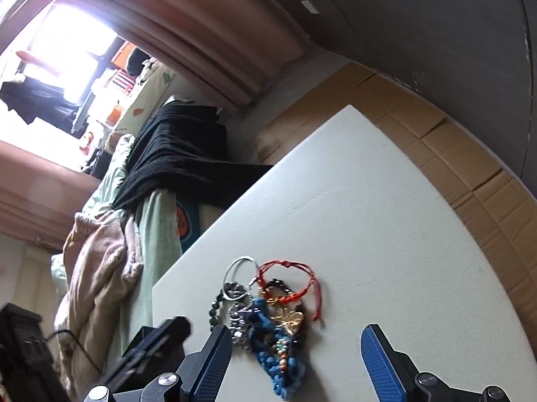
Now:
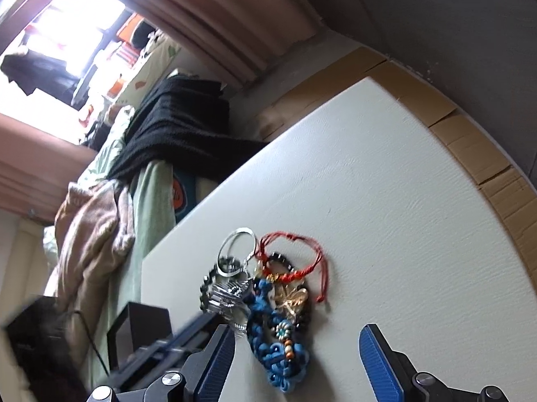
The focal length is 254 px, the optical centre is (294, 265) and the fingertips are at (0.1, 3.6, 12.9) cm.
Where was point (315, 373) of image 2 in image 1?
[312, 384]
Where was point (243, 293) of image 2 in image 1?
[247, 314]
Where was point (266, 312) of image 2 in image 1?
[269, 330]
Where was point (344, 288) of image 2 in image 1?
[337, 306]
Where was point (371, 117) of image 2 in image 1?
[354, 145]
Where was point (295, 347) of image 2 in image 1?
[289, 360]
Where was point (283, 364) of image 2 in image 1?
[280, 375]
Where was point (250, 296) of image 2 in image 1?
[254, 315]
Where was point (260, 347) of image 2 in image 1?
[267, 360]
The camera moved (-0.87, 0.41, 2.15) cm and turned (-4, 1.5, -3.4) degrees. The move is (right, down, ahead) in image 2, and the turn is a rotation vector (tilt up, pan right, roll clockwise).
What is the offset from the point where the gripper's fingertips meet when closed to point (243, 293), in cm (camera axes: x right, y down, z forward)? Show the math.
In image 1: (247, 314)
Lens distortion: small
With the camera's turn undone = (247, 314) rotated by (4, -1.5, 3.4) degrees = (238, 293)
Disparity in x = 238 - 243 = -5 px, too small to triangulate
Depth by eye ~ 21.5 cm
Right of the camera = (x - centre x) * depth / focal length = (243 - 294) * 21.5 / 254 = -4.3 cm
Down from the camera = (y - centre y) * depth / focal length = (293 - 265) * 21.5 / 254 = 2.4 cm
From the fingertips = (right, down, depth) - fingertips = (-4.3, 2.4, 21.5) - (0.1, 3.6, 12.9) = (-4.4, -1.2, 8.6) cm
Would the fingertips close on that exact spot? no
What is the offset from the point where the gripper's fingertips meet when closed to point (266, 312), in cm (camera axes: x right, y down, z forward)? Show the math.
In image 1: (269, 330)
Lens distortion: small
With the camera's turn undone = (269, 330) rotated by (4, -1.5, 3.4) degrees = (259, 310)
Disparity in x = 259 - 266 = -7 px, too small to triangulate
Depth by eye ~ 19.5 cm
Right of the camera = (x - centre x) * depth / focal length = (266 - 294) * 19.5 / 254 = -2.1 cm
Down from the camera = (y - centre y) * depth / focal length = (312 - 265) * 19.5 / 254 = 3.6 cm
From the fingertips = (right, down, depth) - fingertips = (-2.1, 3.6, 19.5) - (0.1, 3.6, 12.9) = (-2.2, 0.0, 6.6) cm
Would the fingertips close on that exact spot? no
